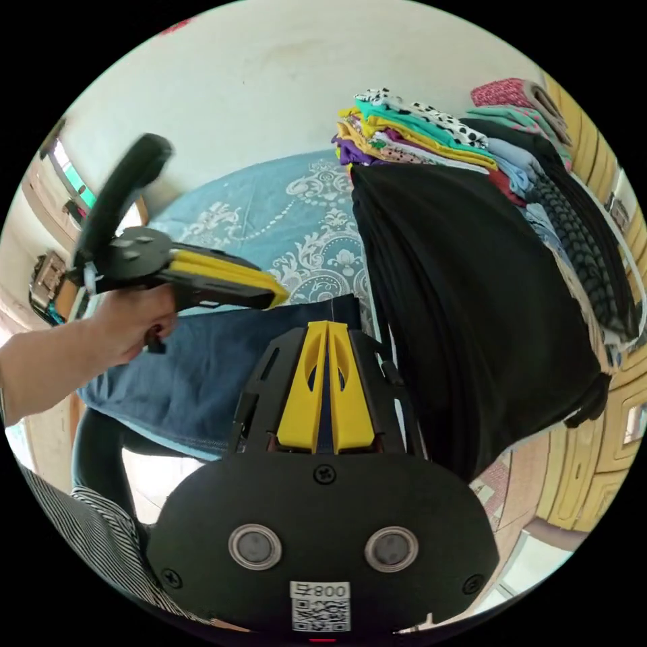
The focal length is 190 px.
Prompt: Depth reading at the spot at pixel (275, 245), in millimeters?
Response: 434 mm from the camera.

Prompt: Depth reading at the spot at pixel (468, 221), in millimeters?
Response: 193 mm from the camera.

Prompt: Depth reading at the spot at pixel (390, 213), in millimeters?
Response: 203 mm from the camera.

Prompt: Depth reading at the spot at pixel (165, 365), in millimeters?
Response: 337 mm from the camera.

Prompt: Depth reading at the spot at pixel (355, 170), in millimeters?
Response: 254 mm from the camera.

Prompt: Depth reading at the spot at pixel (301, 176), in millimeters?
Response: 576 mm from the camera.

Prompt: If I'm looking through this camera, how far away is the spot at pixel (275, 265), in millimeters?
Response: I'd estimate 406 mm.

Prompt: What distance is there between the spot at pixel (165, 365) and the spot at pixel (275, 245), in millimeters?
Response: ~391 mm

